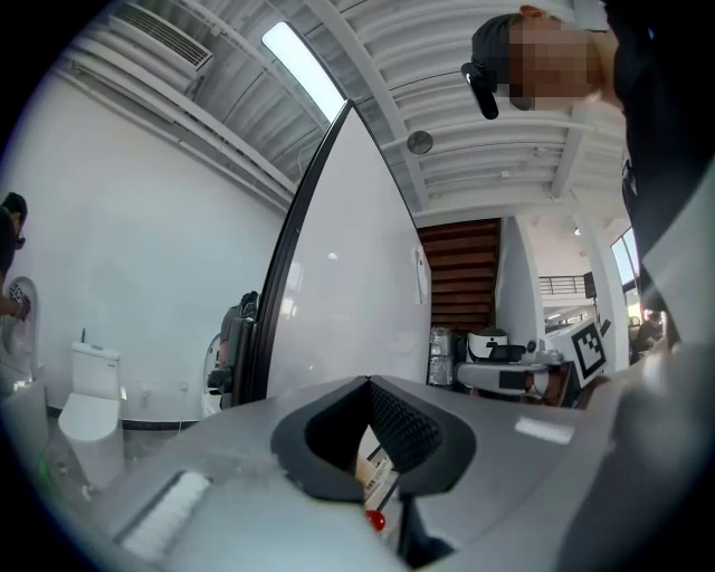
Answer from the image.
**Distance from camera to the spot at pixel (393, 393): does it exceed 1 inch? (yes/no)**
Yes

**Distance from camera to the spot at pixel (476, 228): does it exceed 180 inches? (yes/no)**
No

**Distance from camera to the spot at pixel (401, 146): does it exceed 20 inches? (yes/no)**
Yes

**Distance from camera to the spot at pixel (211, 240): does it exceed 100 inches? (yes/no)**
No

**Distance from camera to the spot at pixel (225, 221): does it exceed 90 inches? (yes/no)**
No

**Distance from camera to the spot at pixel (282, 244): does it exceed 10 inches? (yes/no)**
No

